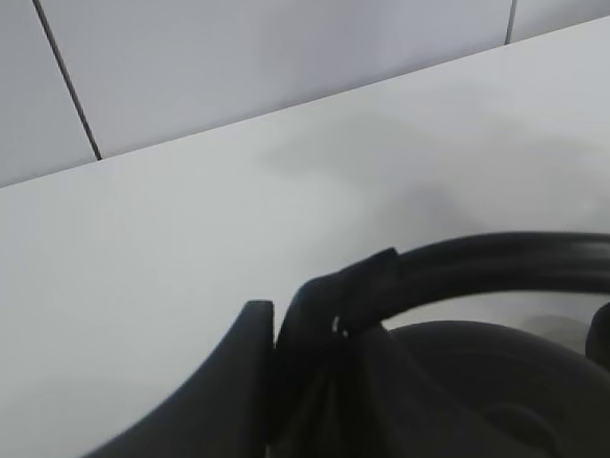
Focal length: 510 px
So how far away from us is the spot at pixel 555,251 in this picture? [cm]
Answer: 8.5 cm
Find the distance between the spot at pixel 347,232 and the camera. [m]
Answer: 0.328 m
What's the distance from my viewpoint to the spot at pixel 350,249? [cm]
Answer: 31.7 cm
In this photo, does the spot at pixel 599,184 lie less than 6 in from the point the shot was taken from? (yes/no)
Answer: no
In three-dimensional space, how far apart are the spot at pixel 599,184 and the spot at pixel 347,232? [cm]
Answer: 17.0 cm
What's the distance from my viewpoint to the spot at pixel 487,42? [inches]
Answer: 20.0 in
